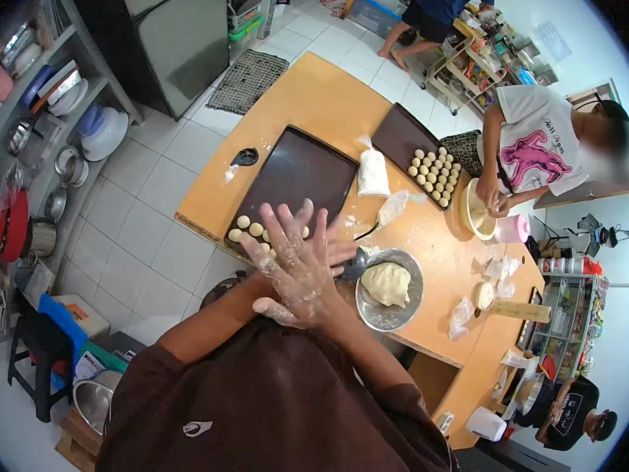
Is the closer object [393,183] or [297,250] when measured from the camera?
[297,250]

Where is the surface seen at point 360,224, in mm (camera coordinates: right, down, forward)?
(131, -34, 686)

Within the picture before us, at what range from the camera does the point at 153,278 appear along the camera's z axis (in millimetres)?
1114

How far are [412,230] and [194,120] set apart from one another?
135.6cm

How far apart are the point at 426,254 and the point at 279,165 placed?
0.537 metres

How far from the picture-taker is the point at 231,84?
1327mm

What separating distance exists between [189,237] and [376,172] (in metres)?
0.995

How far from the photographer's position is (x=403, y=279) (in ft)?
2.074

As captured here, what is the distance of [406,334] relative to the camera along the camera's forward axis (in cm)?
74.0

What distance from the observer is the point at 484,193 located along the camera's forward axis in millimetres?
705

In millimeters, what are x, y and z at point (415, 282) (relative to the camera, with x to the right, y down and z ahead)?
(291, 132, 648)

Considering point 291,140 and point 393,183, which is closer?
point 291,140

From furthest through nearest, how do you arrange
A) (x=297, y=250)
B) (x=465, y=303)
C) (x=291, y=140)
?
(x=465, y=303) > (x=291, y=140) > (x=297, y=250)

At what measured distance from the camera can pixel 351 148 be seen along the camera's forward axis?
691 mm

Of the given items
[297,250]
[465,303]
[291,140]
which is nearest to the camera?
[297,250]

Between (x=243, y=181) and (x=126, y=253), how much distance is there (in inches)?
41.65

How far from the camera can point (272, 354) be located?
305 mm

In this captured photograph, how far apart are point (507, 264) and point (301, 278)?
3.064ft

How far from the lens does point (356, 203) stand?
27.11 inches

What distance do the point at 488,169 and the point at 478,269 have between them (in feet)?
1.327

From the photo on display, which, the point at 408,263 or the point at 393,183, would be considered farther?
the point at 393,183

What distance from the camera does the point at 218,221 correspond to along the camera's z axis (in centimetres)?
57.0

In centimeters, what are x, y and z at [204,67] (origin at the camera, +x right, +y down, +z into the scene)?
(-73.3, -117.1, 123.1)
